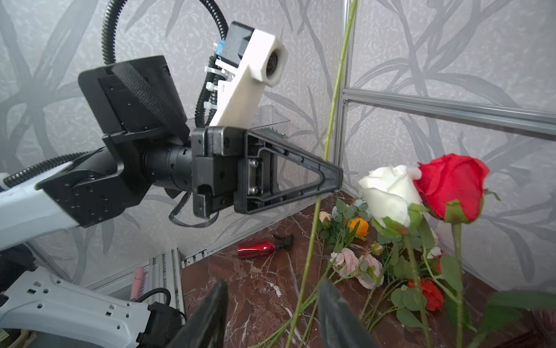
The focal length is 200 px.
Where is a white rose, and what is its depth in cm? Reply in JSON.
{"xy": [389, 192], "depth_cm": 17.5}
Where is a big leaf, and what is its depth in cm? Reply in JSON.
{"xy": [404, 315], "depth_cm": 45.6}
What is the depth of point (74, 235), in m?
0.55
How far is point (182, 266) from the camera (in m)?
0.66
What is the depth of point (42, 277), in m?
0.29
